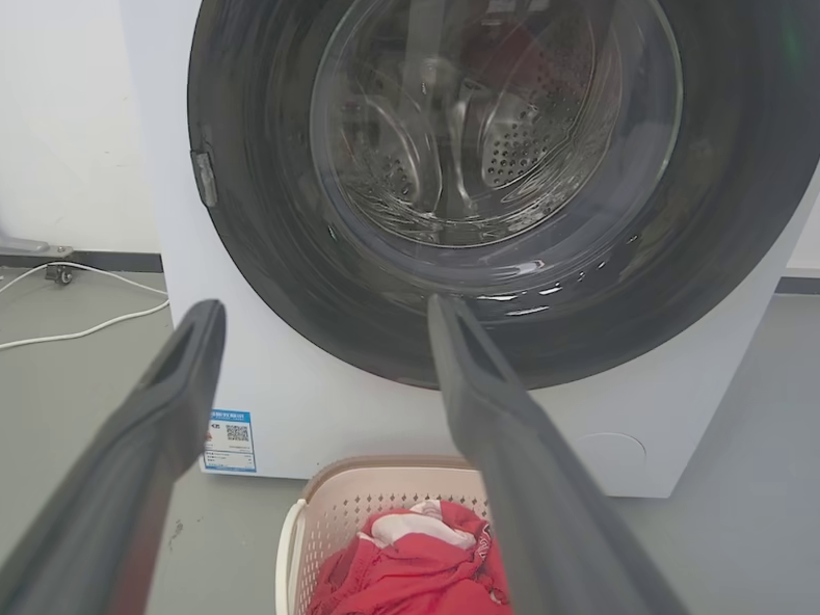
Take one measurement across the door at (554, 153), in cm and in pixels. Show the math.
Real span ≈ 48.7 cm
Endpoints: (190, 153), (819, 153)
Span in the image = 819 - 190 = 629 px
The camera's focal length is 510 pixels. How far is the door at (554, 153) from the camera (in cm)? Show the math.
Depth = focal length · real span / span in the image = 510 · 48.7 / 629 = 39.5 cm
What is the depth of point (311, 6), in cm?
38.1
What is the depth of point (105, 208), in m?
1.139
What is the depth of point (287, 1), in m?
0.371
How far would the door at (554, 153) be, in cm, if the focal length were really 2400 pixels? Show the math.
Depth = focal length · real span / span in the image = 2400 · 48.7 / 629 = 185.8 cm
